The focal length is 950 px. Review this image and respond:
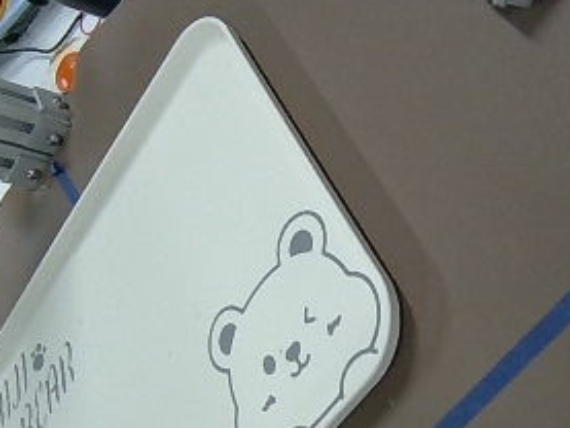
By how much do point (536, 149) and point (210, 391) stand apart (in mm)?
223

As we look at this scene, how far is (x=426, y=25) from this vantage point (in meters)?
0.44

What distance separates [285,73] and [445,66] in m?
0.11

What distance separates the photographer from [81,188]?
0.66 m

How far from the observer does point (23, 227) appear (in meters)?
0.71

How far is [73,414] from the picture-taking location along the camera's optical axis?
1.990ft

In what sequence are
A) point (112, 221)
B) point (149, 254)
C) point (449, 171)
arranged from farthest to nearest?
point (112, 221), point (149, 254), point (449, 171)

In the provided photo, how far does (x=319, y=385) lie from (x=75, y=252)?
0.859ft

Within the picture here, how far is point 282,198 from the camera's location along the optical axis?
19.26 inches

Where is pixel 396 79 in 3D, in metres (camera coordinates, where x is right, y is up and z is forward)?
(0.052, 0.062, 0.448)

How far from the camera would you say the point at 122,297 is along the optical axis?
58.8cm

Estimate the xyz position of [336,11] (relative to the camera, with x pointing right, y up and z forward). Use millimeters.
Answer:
(26, 101, 490)

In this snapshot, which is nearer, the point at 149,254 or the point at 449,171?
the point at 449,171

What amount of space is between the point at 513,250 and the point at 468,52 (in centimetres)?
9.4

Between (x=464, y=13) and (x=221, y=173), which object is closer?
(x=464, y=13)

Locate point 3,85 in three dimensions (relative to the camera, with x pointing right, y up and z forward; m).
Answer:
(-0.186, 0.084, 0.662)

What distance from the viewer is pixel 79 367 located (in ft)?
2.00

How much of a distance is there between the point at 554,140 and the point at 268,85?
18.8 centimetres

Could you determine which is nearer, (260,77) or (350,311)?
(350,311)

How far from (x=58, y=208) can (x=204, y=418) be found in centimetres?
23.3

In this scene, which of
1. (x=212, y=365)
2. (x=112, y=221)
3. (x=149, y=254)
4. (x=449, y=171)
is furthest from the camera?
(x=112, y=221)

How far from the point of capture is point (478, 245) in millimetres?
389

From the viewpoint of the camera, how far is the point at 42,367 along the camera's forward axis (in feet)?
2.13
